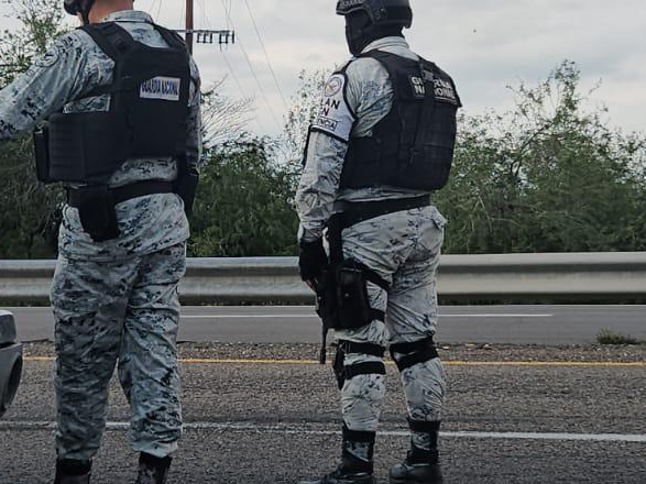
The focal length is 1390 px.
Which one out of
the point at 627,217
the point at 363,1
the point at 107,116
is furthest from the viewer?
the point at 627,217

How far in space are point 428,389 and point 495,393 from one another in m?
2.33

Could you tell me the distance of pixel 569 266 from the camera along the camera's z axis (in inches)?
533

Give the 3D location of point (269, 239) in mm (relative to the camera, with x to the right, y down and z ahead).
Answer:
(-781, -41, 20006)

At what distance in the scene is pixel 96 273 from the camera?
460 centimetres

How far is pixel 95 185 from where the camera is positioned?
14.8 feet

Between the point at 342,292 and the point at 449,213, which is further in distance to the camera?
the point at 449,213

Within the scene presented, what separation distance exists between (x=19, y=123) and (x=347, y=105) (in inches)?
52.5

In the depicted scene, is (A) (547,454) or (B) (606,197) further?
(B) (606,197)

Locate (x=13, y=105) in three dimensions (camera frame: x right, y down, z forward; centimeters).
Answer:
(-100, -44, 444)

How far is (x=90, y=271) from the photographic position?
181 inches

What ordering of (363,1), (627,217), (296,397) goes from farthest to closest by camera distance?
(627,217) → (296,397) → (363,1)

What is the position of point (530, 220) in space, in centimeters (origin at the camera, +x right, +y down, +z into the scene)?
(279, -29, 1871)

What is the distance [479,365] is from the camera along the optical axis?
888 centimetres

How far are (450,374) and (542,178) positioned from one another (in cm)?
1092

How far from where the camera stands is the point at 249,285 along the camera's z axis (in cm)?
1399

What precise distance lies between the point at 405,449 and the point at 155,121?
2.16 metres

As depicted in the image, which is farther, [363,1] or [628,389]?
[628,389]

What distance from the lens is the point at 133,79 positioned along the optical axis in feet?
14.9

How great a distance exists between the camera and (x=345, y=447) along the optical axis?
5121 millimetres

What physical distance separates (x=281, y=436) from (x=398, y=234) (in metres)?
1.52

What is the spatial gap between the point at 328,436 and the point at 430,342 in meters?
1.10

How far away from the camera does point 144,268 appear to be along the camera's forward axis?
4.69 metres
